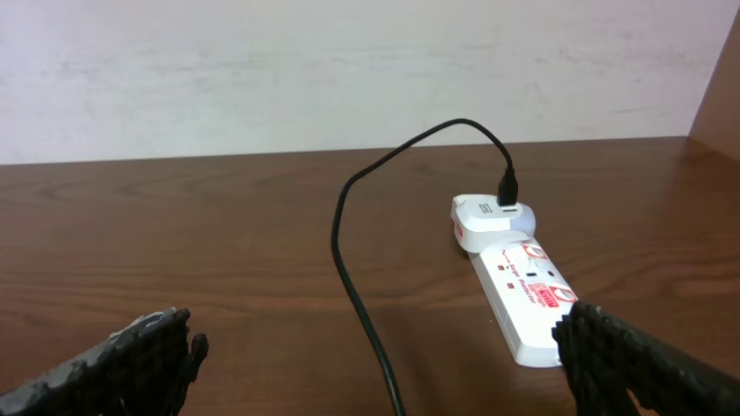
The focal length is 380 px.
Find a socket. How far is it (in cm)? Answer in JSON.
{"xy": [522, 288], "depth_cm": 30.3}
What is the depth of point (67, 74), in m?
0.547
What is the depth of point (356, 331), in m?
0.303
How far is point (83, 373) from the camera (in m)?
0.066
